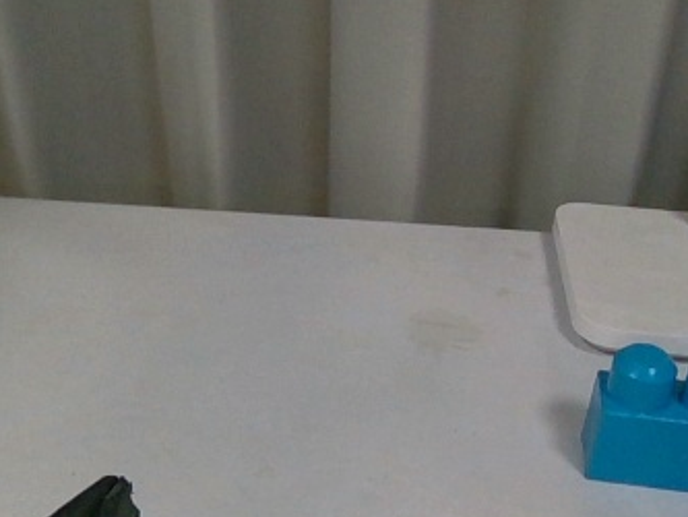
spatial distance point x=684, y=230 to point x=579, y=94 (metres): 0.13
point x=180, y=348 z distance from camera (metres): 0.44
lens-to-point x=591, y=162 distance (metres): 0.61
